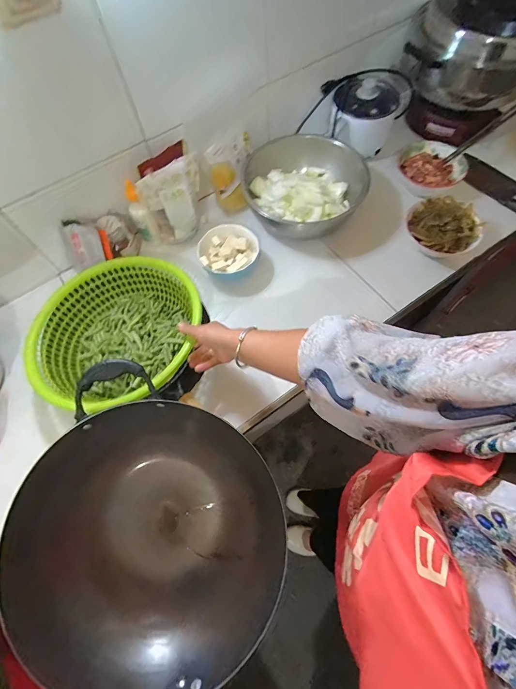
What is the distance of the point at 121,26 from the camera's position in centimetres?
54.2

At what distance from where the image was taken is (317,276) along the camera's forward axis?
0.783m

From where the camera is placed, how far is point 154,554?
0.476 metres

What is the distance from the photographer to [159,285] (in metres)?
0.757

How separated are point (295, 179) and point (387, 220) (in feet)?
0.890

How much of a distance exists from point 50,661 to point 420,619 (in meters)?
0.418

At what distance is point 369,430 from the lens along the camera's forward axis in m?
0.400

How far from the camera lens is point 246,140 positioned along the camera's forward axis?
78.8 cm

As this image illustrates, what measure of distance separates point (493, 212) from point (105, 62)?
3.101 ft

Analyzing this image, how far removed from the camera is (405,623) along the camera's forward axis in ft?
0.787

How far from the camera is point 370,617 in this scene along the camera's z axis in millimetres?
274

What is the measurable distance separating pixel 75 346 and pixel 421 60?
3.565 ft

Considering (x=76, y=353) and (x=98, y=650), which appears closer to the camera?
(x=98, y=650)

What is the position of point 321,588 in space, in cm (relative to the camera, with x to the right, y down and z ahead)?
(22.1, 85.5, 113.0)

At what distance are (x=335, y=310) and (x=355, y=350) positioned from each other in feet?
1.354

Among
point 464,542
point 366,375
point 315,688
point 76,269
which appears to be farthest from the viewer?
point 315,688

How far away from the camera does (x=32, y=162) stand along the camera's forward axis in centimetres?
62.8

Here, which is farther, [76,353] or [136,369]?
[76,353]

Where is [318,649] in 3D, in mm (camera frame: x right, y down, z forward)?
(203, 1025, 1086)

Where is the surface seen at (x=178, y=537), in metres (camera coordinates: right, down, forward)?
(-0.119, 0.290, 0.486)

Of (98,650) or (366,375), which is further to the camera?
(98,650)

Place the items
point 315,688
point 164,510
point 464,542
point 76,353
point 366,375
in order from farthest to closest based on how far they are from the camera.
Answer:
1. point 315,688
2. point 76,353
3. point 164,510
4. point 366,375
5. point 464,542

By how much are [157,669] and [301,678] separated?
3.291 ft
